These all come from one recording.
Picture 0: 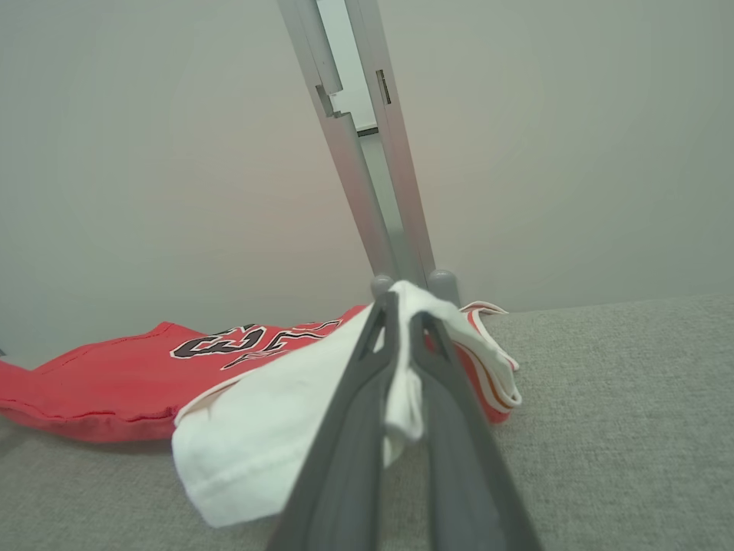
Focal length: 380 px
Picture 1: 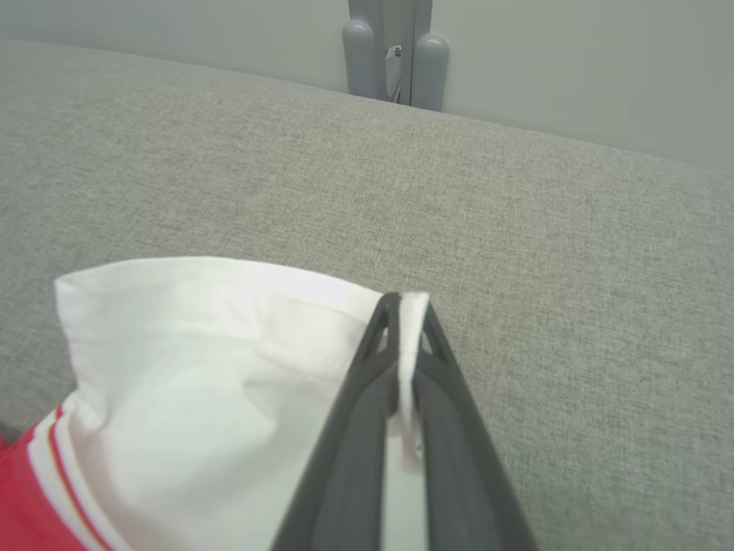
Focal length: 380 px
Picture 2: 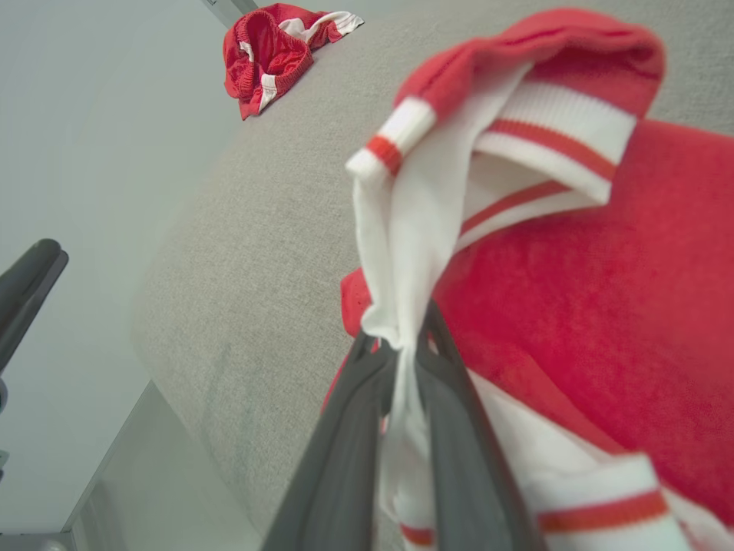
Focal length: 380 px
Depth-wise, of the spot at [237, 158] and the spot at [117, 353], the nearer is the spot at [237, 158].
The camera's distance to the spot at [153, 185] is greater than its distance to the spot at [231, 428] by 56.6 centimetres.
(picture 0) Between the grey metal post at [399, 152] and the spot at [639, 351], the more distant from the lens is the grey metal post at [399, 152].
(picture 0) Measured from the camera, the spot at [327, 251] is 55.9 centimetres away.
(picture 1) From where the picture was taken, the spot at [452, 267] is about 15.3 centimetres away.
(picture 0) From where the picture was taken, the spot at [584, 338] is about 20.3 centimetres away.
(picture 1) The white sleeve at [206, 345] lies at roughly 12.7 centimetres from the camera.
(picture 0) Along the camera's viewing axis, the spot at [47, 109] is 52.7 centimetres out.
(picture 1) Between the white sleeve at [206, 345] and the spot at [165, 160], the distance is 10.4 centimetres.
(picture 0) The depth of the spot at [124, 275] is 67.3 centimetres.
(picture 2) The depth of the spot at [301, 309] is 26.3 centimetres.
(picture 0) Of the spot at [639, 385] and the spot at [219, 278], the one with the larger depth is the spot at [219, 278].
